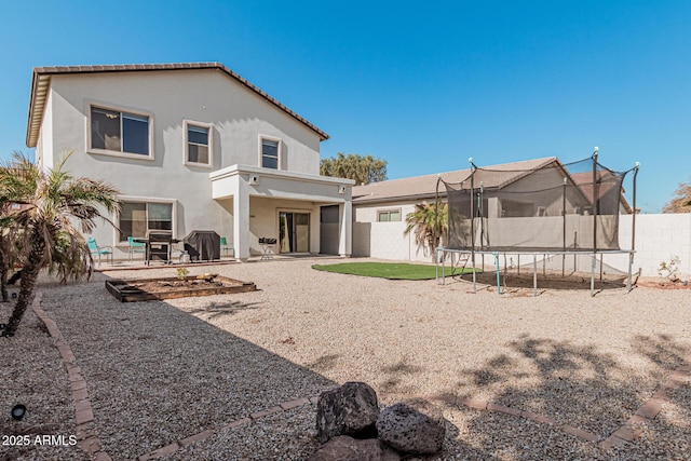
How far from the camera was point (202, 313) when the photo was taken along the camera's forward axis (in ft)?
19.0

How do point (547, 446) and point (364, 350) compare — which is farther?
point (364, 350)

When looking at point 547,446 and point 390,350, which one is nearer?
point 547,446

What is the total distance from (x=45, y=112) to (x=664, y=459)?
1778 centimetres

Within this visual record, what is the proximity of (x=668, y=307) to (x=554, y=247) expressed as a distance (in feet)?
8.90

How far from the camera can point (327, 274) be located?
11.0 metres

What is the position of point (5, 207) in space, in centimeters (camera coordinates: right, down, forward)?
(-407, -27, 438)

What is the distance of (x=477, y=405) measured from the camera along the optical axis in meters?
2.77

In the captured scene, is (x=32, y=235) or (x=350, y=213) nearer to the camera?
(x=32, y=235)

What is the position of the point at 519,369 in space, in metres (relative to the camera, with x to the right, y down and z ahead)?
(1.70, 1.36, 3.55)

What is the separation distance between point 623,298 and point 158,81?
16.0 meters

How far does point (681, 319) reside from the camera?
18.3ft

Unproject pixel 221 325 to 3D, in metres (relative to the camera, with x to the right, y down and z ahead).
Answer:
(-1.73, 1.33, 5.12)

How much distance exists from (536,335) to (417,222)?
418 inches

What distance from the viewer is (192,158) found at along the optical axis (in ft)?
48.3

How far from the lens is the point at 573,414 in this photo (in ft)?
8.69

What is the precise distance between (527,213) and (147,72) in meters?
14.1

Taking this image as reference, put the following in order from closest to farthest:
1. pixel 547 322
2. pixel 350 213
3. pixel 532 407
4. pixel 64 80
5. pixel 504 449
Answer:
pixel 504 449, pixel 532 407, pixel 547 322, pixel 64 80, pixel 350 213

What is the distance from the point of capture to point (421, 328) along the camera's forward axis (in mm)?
5043

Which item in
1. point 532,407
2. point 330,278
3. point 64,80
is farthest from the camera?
point 64,80

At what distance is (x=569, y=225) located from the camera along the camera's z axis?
947 centimetres

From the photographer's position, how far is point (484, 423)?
2510 millimetres

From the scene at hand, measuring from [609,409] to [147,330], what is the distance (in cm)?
499
